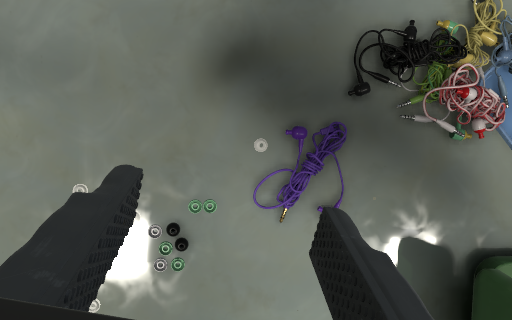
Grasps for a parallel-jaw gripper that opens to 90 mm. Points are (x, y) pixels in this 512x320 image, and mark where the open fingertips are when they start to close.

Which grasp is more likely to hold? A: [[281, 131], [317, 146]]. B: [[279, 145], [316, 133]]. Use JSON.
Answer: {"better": "B", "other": "blocked"}

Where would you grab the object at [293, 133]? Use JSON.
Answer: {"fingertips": [[280, 146], [314, 125]]}

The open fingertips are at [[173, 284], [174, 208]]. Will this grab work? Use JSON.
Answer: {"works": true}

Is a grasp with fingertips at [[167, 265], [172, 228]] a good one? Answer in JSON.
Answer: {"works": false, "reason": "too_narrow"}

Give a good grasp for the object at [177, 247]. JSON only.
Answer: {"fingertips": [[164, 286], [175, 206]]}

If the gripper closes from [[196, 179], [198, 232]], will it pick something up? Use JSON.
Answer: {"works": true}

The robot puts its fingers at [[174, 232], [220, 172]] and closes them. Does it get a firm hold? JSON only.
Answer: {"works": false, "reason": "blocked"}

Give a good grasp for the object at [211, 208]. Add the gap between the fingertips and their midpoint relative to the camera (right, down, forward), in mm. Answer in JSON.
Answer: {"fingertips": [[202, 186], [202, 225]], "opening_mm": 35, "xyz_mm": [-47, 40, 386]}

